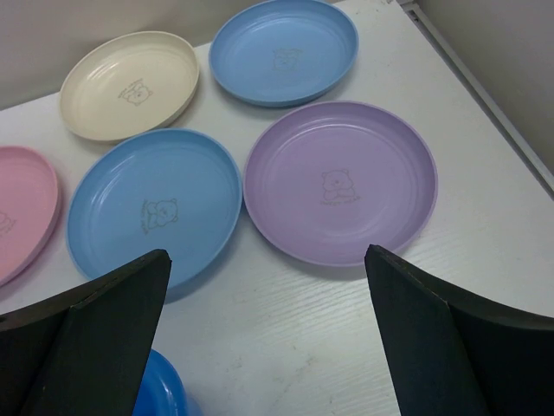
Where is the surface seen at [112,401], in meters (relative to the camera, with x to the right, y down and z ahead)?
(-0.048, 0.055, 0.098)

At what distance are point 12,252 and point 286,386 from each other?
34.0 cm

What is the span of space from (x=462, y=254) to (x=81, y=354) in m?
0.336

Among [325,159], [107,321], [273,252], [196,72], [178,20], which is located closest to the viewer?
[107,321]

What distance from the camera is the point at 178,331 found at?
33.1 centimetres

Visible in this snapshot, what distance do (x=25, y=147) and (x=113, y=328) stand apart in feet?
1.448

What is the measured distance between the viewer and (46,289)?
36.8 centimetres

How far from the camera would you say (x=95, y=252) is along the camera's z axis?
37.4 cm

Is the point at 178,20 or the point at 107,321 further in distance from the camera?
the point at 178,20

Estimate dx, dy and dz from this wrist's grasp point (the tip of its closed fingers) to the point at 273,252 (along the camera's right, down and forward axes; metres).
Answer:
(-0.001, 0.024, 0.206)

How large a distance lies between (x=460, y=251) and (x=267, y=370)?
215mm

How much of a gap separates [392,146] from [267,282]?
21.0 centimetres

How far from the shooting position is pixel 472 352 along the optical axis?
0.222ft

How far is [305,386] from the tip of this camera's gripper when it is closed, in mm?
202

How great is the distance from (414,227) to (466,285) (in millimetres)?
71

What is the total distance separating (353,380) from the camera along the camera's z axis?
0.295m

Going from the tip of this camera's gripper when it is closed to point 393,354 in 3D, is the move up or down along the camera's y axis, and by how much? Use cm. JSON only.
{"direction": "down", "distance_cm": 3.0}

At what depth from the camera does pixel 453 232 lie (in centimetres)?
34.1

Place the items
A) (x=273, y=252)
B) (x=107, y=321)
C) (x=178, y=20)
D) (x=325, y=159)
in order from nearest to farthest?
(x=107, y=321)
(x=273, y=252)
(x=325, y=159)
(x=178, y=20)

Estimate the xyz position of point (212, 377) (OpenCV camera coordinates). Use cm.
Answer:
(-6.0, 15.2, 31.0)

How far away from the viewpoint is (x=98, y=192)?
0.404 m

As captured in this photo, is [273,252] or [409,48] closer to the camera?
[273,252]

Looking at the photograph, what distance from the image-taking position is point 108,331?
9.6 cm

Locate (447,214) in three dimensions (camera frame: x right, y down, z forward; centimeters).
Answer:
(17.4, 0.4, 35.0)

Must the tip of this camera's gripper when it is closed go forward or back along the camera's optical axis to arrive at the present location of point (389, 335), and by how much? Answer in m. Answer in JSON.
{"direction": "back", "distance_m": 0.031}

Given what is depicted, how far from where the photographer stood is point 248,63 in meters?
0.473
